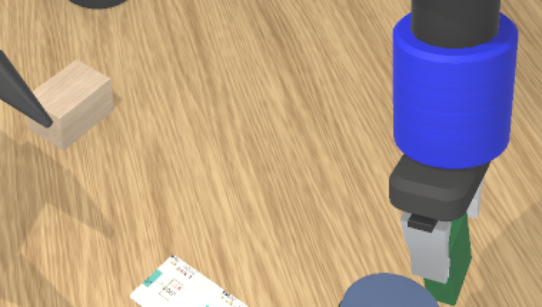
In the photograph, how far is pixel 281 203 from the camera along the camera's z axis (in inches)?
29.47

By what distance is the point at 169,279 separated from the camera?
2.239ft

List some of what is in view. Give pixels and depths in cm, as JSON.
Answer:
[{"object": "block", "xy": [73, 103], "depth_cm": 75.3}, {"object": "card", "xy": [192, 306], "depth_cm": 66.7}]

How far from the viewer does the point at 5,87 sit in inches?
22.11

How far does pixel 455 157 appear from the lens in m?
0.506

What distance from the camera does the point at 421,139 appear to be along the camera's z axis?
0.508 m
